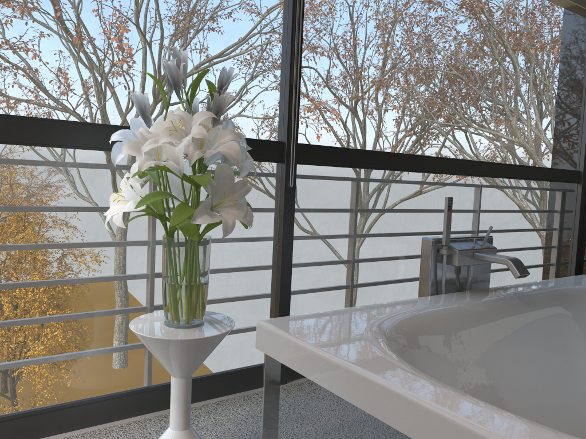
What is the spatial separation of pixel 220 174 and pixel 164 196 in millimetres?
161

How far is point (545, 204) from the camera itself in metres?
17.6

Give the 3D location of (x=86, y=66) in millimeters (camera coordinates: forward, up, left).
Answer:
(12198, 3571, 4973)

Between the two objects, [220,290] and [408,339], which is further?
[220,290]

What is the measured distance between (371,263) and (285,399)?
68.2 inches

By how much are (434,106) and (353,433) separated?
13.5 m

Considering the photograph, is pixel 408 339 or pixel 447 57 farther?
pixel 447 57

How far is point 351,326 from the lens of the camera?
57.6 inches

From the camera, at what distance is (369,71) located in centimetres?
394

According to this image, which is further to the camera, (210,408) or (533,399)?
(210,408)

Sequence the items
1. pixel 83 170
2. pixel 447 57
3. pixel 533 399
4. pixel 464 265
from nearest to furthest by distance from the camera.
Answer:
pixel 533 399
pixel 464 265
pixel 83 170
pixel 447 57

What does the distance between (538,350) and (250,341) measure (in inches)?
74.3

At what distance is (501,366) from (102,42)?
312 centimetres

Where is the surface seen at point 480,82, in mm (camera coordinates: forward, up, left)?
(14652, 3811, -5411)

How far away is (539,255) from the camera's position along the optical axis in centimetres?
500

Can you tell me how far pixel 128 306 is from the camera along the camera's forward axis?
14799mm

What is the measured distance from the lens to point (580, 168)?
369 centimetres

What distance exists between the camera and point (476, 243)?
2073mm

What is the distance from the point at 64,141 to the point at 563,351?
2040 mm

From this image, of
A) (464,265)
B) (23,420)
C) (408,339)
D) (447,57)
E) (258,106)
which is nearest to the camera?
(408,339)

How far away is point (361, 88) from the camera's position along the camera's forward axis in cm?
1621

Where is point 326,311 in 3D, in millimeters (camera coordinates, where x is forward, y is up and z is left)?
(1617, -311, -107)

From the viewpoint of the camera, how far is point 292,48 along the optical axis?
216 centimetres
